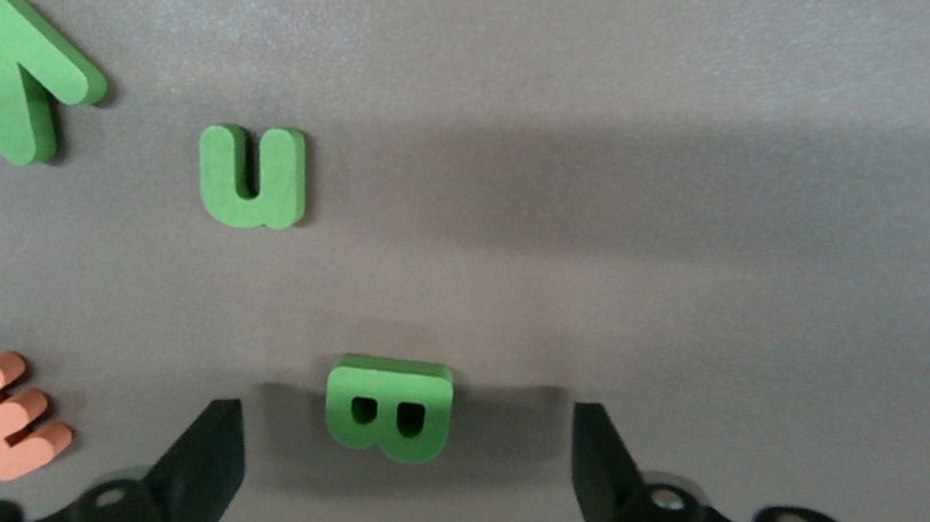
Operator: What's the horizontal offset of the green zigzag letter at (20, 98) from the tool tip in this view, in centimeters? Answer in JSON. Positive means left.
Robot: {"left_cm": 8.9}
